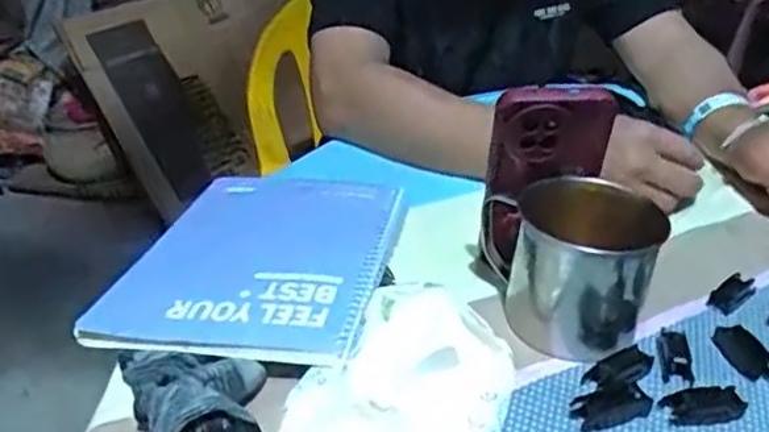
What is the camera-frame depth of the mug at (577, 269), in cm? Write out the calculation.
Edges: (586, 177), (586, 362)
Actual size across the line of sight ≈ 12.5 cm
Apparent size = 362 - 177 = 185 px
Focal length ≈ 740 px
Distance from the camera = focal length · actual size / apparent size = 740 · 12.5 / 185 = 50.0 cm
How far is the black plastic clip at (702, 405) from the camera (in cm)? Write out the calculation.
Edges: (661, 407), (743, 401)
Actual size across the line of sight ≈ 4.9 cm
Apparent size = √((743 - 661)² + (407 - 401)²) = 82 px
Distance from the camera = focal length · actual size / apparent size = 740 · 4.9 / 82 = 44.2 cm
